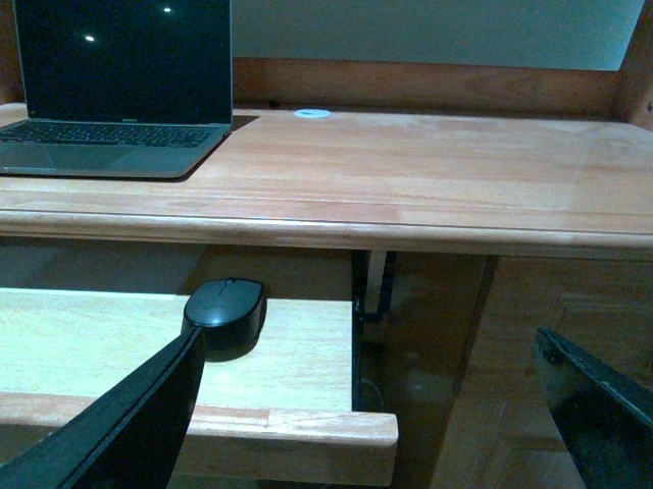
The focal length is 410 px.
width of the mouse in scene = 5.7 cm
